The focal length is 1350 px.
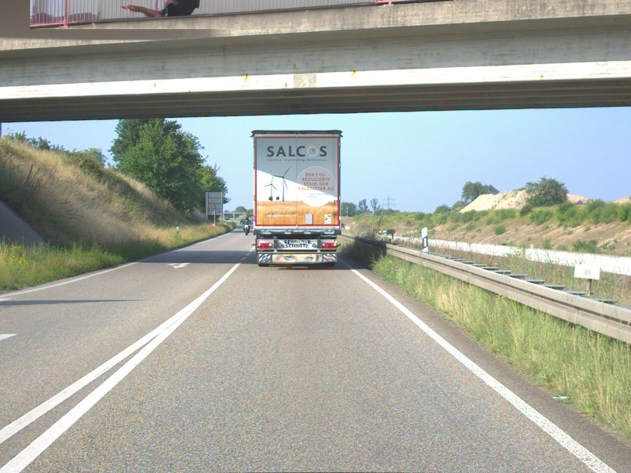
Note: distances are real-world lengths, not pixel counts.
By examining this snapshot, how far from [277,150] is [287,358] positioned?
78.1 feet

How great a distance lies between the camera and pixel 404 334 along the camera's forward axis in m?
18.3

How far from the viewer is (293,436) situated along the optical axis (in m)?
9.49

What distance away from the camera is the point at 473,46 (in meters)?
33.0

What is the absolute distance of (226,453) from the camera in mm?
8816

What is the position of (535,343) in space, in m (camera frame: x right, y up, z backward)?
(2.30, -1.12, -14.13)

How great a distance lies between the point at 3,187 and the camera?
5486 cm

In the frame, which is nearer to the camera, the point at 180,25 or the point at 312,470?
the point at 312,470

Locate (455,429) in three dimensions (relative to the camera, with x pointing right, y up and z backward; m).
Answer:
(1.04, -1.43, -10.04)

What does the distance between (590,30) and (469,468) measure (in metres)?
24.6

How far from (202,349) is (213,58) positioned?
71.3 feet

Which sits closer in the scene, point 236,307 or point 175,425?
point 175,425

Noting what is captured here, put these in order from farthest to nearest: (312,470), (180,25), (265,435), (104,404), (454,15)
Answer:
(180,25), (454,15), (104,404), (265,435), (312,470)

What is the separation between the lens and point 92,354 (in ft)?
49.5

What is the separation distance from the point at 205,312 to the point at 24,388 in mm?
9729

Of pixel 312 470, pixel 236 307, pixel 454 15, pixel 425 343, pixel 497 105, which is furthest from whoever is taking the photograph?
pixel 497 105

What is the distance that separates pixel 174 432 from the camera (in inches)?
381

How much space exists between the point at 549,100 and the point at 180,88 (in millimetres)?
10818

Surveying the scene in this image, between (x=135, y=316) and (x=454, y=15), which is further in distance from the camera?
(x=454, y=15)

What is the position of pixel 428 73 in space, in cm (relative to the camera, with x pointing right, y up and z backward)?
(280, 403, -3365)

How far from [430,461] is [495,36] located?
25.2 metres

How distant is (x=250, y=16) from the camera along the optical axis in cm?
3464

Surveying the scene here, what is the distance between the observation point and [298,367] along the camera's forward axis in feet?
46.2
